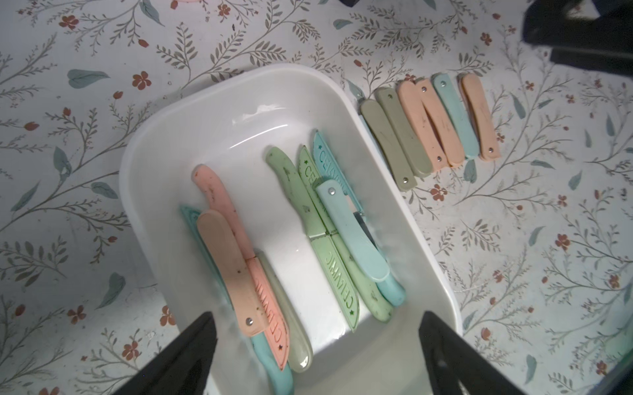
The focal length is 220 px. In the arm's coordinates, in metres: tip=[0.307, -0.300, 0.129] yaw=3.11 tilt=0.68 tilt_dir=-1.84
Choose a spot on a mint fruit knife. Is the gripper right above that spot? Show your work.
Mint fruit knife: at (295, 191)
Going straight down, the gripper lands at: (294, 280)
Error right in the picture ≈ 0.000 m
Error up in the picture ≈ 0.076 m
Picture right, in the arm's axes = (cos(yaw), sin(yaw)) = (cos(3.11), sin(3.11)) = (-1.000, 0.032)
Picture up, in the arm's axes = (-sin(yaw), cos(yaw)) = (-0.032, -1.000)
Move = error right × picture right + error up × picture up = 0.000 × (-1.000, 0.032) + 0.076 × (-0.032, -1.000) = (-0.002, -0.076) m
Target = tip + move = (0.307, -0.300) + (-0.002, -0.076) = (0.305, -0.376) m
Length of the move = √((-0.002)² + (-0.076)²) = 0.076 m
Lined up (within 0.02 m)? 0.076 ≥ 0.02, so no
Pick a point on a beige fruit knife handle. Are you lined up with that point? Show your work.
Beige fruit knife handle: at (216, 233)
Going straight down, the gripper lands at: (294, 280)
Error right in the picture ≈ -0.065 m
Error up in the picture ≈ 0.039 m
Picture right, in the arm's axes = (cos(yaw), sin(yaw)) = (cos(3.11), sin(3.11)) = (-1.000, 0.032)
Picture up, in the arm's axes = (-sin(yaw), cos(yaw)) = (-0.032, -1.000)
Move = error right × picture right + error up × picture up = -0.065 × (-1.000, 0.032) + 0.039 × (-0.032, -1.000) = (0.064, -0.041) m
Target = tip + move = (0.307, -0.300) + (0.064, -0.041) = (0.371, -0.341) m
Length of the move = √(0.064² + (-0.041)²) = 0.076 m
Lined up (within 0.02 m)? 0.076 ≥ 0.02, so no
